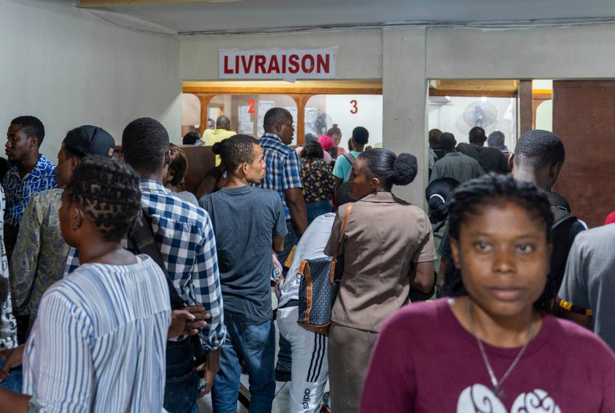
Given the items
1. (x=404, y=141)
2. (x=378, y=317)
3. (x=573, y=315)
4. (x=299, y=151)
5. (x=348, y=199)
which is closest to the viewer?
(x=573, y=315)

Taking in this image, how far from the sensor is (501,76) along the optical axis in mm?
7301

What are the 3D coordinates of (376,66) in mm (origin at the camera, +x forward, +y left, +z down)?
(7602, -800, -1623)

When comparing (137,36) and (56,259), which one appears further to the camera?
(137,36)

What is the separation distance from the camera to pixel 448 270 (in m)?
1.71

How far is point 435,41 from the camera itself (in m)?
7.40

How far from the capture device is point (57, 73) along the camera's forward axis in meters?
6.43

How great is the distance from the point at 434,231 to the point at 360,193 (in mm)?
549

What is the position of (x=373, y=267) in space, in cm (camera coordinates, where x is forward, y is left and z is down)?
(320, -32, 30)

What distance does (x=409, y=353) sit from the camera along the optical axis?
1.53 metres

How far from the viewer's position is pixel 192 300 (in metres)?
2.71

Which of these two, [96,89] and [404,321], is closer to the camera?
[404,321]

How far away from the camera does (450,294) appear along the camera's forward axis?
5.47 feet

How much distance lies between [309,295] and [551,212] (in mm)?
1958

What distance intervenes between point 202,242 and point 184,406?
671mm

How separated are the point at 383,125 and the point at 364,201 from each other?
4.46m

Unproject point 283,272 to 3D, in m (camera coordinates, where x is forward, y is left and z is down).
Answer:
(5.84, 0.21, 0.59)

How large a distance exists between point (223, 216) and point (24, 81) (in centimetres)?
344

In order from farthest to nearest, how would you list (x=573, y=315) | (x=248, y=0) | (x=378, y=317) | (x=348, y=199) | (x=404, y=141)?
1. (x=404, y=141)
2. (x=248, y=0)
3. (x=348, y=199)
4. (x=378, y=317)
5. (x=573, y=315)

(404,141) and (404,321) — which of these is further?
(404,141)

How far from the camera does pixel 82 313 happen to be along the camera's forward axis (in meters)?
1.69

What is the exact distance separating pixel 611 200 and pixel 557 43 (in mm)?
1858

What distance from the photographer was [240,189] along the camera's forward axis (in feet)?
12.0
